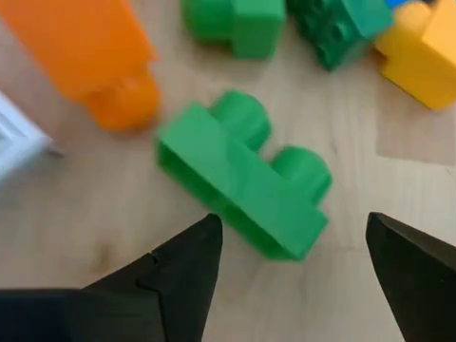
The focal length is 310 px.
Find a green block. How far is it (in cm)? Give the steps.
Position in the image: (265, 195)
Endpoints: (183, 111), (321, 231)
Span in pixels = √((321 - 183)² + (231 - 111)²) = 183 px
Real span ≈ 6.3 cm
Distance from the camera = focal length · real span / span in pixels = 310 · 6.3 / 183 = 10.7 cm
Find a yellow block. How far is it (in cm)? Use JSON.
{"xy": [443, 46], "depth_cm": 13.4}
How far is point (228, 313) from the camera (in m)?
0.124
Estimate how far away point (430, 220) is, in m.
0.155
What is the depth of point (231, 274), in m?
0.127
